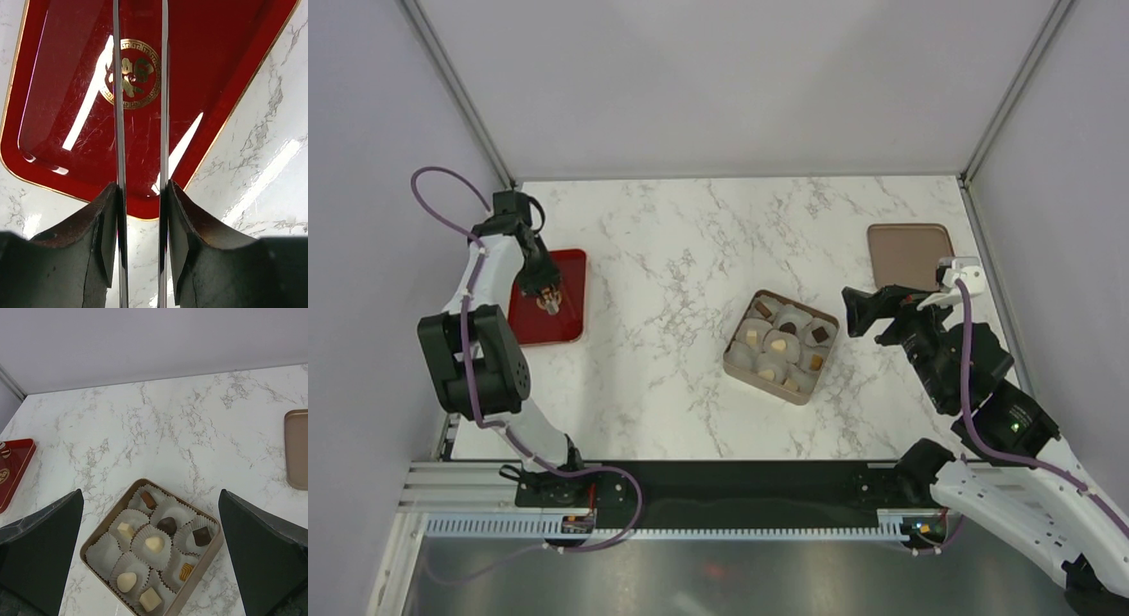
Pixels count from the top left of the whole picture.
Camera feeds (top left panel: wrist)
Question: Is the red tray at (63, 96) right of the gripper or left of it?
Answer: left

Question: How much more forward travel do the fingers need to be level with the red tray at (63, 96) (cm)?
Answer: 9 centimetres

